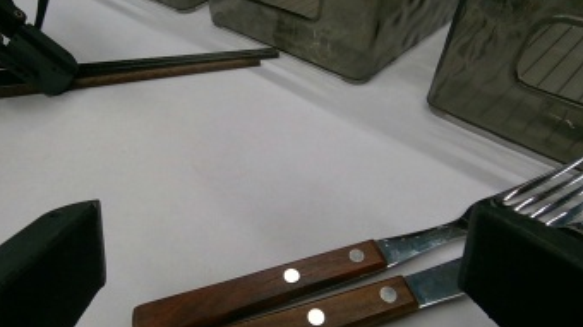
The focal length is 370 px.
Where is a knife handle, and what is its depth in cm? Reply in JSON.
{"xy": [172, 317], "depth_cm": 13.3}
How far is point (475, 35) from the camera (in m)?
0.170
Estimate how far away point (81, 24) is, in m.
0.333
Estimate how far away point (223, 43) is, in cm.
28.2
